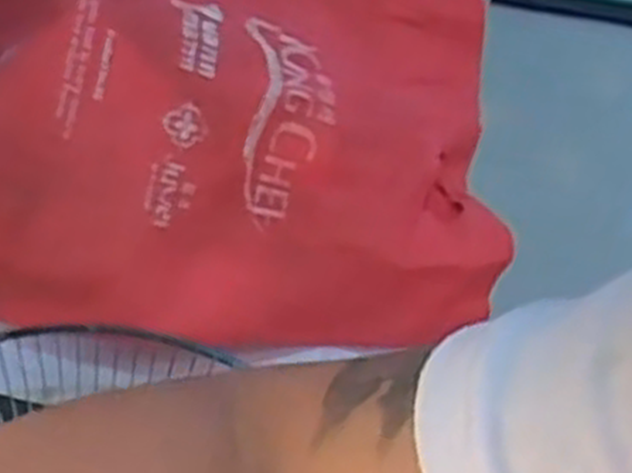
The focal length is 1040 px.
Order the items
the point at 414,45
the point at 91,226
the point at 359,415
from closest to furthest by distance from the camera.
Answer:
the point at 359,415
the point at 91,226
the point at 414,45

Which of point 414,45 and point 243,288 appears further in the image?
point 414,45

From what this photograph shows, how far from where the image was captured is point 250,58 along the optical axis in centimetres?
67.4

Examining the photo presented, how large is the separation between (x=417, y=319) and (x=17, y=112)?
11.15 inches

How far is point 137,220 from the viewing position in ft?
2.03

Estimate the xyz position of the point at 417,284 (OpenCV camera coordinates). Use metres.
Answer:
(0.061, 0.030, 0.665)

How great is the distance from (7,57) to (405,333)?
30.6cm

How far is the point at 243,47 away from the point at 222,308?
0.17m

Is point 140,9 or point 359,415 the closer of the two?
point 359,415

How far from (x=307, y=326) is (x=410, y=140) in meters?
0.15

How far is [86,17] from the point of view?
61.7 cm

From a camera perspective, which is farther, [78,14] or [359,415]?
[78,14]

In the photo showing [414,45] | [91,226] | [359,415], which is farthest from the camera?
[414,45]

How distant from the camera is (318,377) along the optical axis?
0.35 m

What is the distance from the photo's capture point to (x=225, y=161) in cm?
65.0

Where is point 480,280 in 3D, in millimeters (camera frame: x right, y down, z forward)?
(101, 28, 680)

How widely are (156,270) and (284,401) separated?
0.995 ft

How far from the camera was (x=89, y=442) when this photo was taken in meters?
0.32

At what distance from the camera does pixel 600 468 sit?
262 mm

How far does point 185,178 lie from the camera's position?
0.64 metres

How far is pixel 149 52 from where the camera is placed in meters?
0.63

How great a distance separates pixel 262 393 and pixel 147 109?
32.2 centimetres

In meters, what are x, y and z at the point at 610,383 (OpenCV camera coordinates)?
(0.070, 0.036, 0.267)
